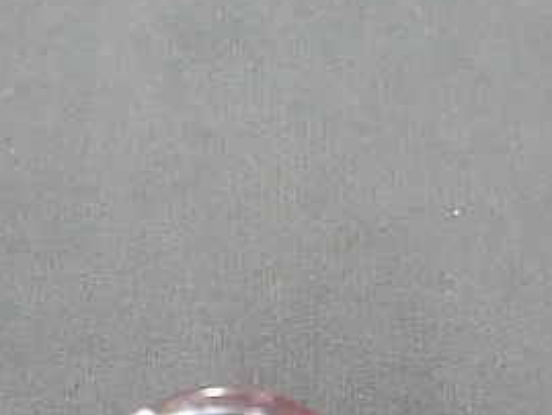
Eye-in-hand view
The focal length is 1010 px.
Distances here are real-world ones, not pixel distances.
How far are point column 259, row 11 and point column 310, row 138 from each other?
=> Approx. 11.5 centimeters
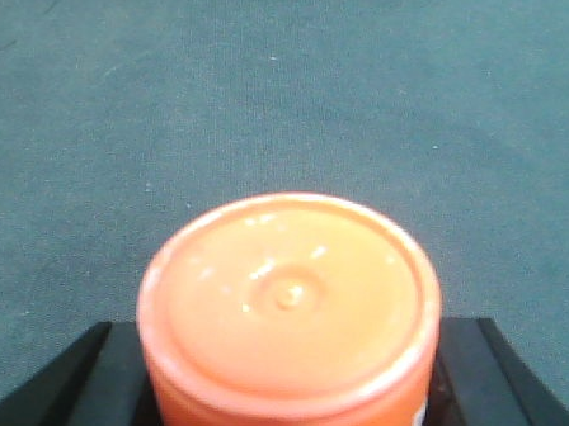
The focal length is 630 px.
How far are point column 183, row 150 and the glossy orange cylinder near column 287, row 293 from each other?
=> Approx. 43.8 centimeters
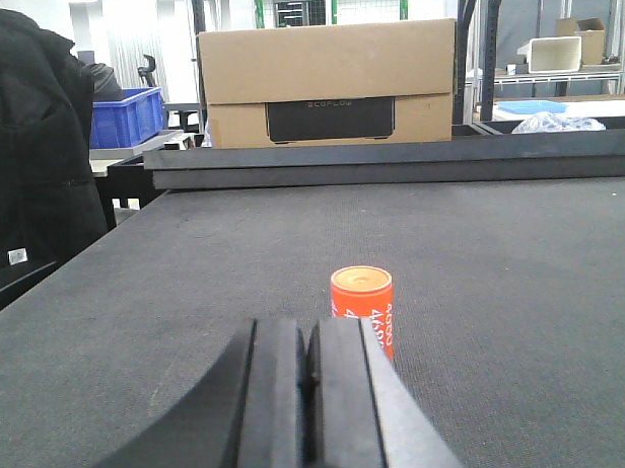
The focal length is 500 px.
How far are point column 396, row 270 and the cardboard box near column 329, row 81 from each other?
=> Approx. 49.0 centimeters
